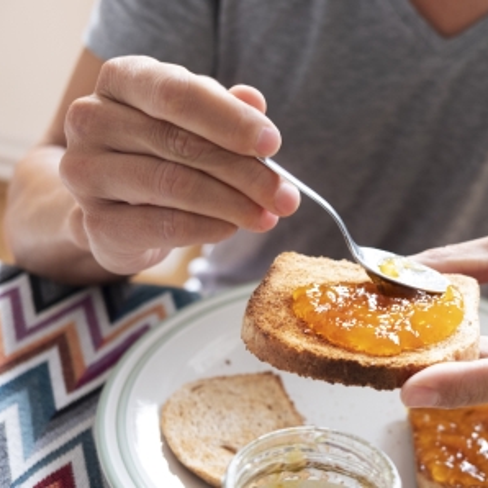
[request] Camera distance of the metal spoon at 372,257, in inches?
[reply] 21.0
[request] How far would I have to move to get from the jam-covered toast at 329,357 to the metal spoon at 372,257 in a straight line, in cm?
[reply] 7.2
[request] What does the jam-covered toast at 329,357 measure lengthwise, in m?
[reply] 0.094
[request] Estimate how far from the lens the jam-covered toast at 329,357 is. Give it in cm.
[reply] 47.4
